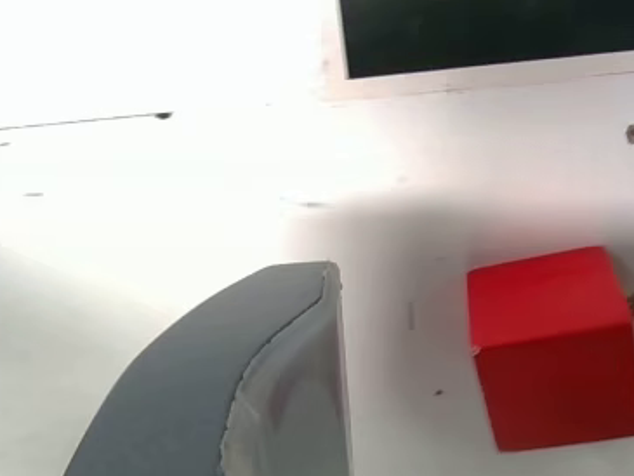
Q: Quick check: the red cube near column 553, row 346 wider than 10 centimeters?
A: no
